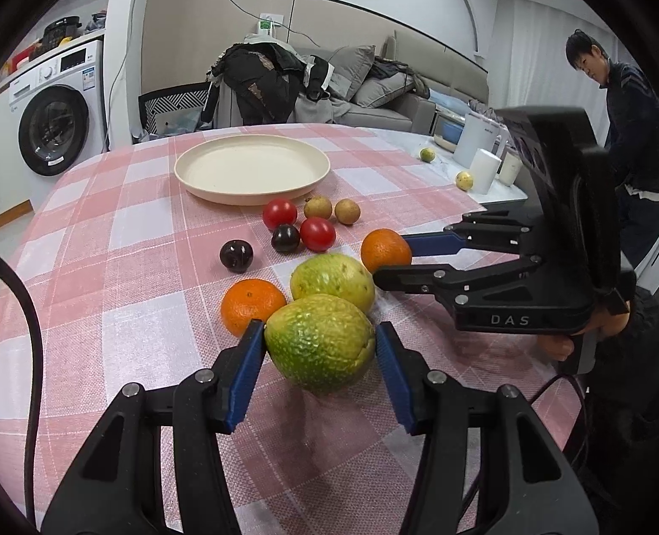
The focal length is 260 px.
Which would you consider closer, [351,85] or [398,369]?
[398,369]

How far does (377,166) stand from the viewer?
39.4cm

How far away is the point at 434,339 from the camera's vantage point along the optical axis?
0.178 meters

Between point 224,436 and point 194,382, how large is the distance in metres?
0.070

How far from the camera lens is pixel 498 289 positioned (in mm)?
114

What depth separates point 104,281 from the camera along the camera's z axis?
0.505 ft

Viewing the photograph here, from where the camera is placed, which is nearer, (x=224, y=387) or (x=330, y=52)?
(x=224, y=387)

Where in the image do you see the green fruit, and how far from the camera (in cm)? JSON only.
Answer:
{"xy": [319, 342], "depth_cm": 9.4}

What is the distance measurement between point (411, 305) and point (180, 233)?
21.0 centimetres

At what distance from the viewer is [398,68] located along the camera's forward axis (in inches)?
50.75

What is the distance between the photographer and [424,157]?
72.9cm

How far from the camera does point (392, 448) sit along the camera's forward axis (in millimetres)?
118

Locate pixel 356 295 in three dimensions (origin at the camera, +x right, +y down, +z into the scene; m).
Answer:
(0.015, 0.016, 0.147)

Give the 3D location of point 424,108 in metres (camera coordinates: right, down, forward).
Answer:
(0.636, -1.043, 1.401)

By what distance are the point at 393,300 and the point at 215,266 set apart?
142 millimetres

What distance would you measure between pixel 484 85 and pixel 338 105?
2713 mm

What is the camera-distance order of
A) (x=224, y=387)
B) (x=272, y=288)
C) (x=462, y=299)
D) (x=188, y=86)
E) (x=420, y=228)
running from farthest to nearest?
(x=188, y=86) → (x=420, y=228) → (x=272, y=288) → (x=462, y=299) → (x=224, y=387)

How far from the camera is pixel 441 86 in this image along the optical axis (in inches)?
79.07
